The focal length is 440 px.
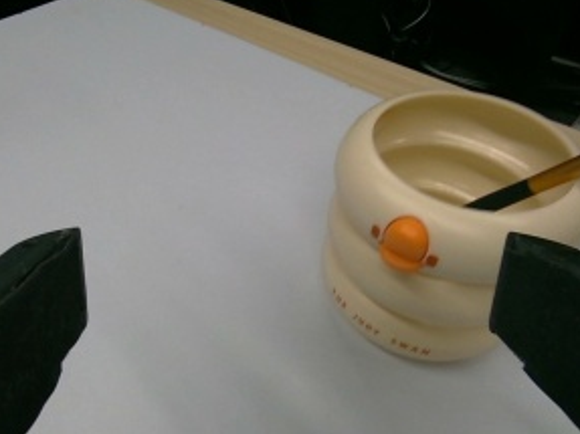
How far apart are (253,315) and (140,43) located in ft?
1.14

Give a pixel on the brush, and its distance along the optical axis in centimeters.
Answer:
[574, 168], 16.3 centimeters

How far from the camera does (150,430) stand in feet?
0.65

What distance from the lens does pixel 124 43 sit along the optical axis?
0.45 metres

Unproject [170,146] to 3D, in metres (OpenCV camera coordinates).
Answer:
(-0.093, -0.055, 0.336)

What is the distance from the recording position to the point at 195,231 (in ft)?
0.91

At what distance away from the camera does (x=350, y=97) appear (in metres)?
0.39

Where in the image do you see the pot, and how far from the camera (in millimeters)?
[463, 233], 160 millimeters

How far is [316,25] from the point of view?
1467 mm

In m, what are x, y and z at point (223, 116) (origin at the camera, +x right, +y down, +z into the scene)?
(-0.056, -0.085, 0.365)

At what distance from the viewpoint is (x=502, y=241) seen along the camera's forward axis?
16.1 cm

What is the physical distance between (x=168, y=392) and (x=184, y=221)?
11.2 cm

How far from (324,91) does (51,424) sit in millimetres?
321

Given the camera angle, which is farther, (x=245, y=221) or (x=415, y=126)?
(x=245, y=221)

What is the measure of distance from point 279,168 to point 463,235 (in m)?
0.18

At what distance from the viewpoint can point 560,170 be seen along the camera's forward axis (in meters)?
0.17

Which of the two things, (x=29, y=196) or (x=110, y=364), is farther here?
(x=29, y=196)

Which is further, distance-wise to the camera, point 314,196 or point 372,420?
point 314,196

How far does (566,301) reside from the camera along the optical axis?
0.256ft
